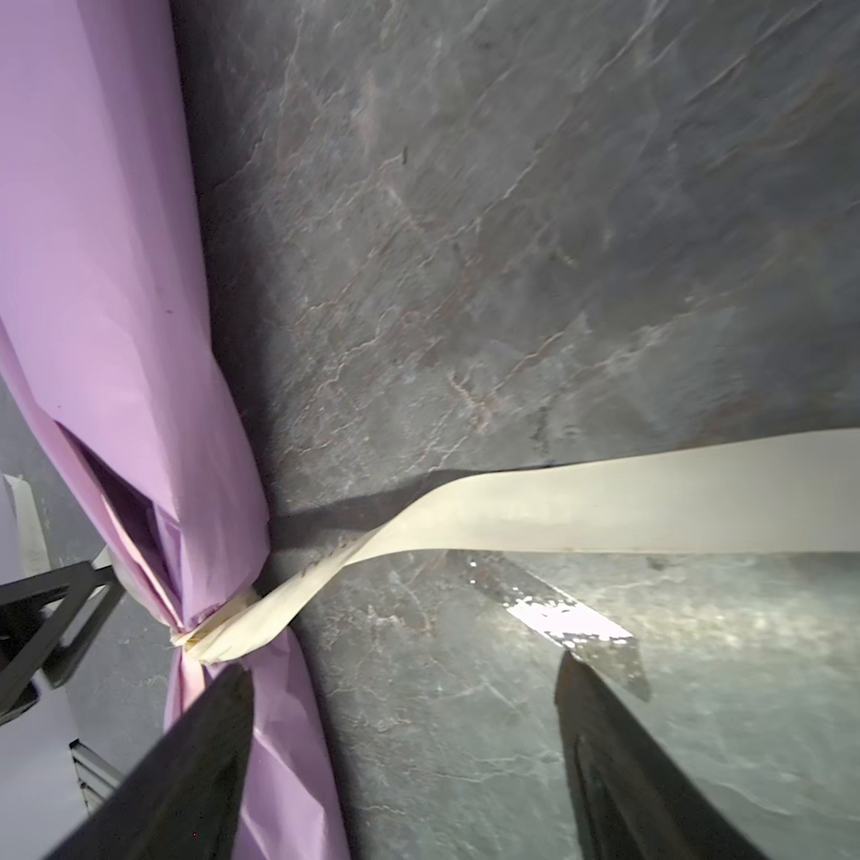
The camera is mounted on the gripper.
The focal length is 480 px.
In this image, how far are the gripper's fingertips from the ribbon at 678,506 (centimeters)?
8.8

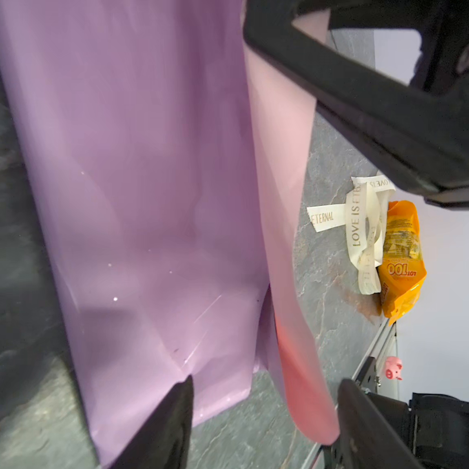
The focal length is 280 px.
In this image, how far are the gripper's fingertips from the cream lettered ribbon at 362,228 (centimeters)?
29.6

